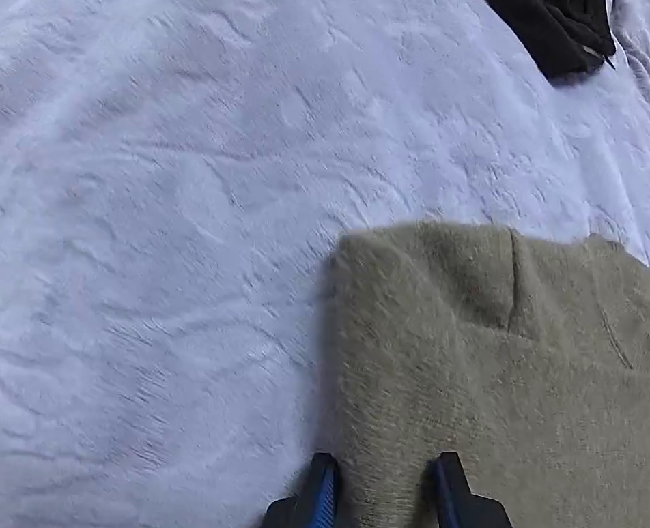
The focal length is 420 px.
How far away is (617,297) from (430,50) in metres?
0.180

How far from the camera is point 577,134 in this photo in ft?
0.870

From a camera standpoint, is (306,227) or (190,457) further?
(306,227)

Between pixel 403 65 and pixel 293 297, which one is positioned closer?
pixel 293 297

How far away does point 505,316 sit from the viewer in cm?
15.3

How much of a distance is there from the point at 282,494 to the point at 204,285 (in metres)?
0.062

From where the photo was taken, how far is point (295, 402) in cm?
11.3

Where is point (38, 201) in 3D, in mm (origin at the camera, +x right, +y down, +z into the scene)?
(-83, -23, 101)

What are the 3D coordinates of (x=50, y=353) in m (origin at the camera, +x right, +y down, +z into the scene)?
(-0.072, 0.018, 0.090)

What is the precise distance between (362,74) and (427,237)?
0.289 ft

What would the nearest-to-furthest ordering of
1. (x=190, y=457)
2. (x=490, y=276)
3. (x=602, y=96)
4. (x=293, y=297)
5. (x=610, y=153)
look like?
(x=190, y=457), (x=293, y=297), (x=490, y=276), (x=610, y=153), (x=602, y=96)

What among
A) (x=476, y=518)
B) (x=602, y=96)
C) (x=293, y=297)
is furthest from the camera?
(x=602, y=96)

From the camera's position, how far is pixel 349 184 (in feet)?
0.490

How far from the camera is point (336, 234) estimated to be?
139 mm

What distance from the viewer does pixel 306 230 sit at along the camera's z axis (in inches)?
5.31

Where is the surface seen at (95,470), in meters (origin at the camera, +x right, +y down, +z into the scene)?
(-0.060, 0.047, 0.085)

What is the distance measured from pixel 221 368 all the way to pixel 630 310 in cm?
22.8

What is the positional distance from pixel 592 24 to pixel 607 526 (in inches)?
23.96

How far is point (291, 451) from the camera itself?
4.22 inches

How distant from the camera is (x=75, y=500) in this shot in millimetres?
80

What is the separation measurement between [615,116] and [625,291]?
0.243m

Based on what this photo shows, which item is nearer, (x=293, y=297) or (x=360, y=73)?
(x=293, y=297)

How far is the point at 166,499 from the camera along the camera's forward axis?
90 millimetres
